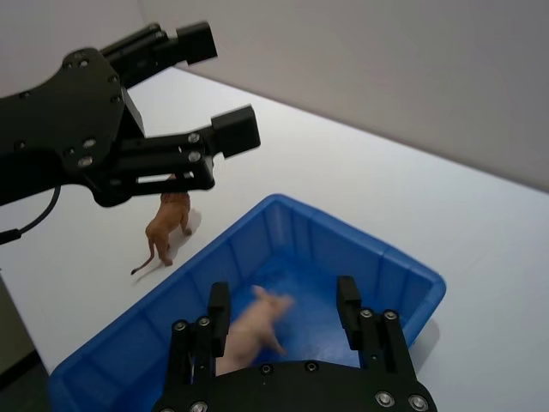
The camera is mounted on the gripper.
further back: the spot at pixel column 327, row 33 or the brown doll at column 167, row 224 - The spot at pixel column 327, row 33
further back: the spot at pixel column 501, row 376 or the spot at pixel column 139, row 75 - The spot at pixel column 501, row 376
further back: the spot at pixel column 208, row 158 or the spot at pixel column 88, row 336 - The spot at pixel column 88, row 336
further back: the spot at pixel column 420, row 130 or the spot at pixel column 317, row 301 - The spot at pixel column 420, row 130
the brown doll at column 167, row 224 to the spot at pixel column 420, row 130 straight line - 367 mm
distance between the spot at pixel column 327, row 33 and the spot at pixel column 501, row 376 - 466 mm
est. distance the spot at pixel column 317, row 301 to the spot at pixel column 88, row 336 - 233 mm
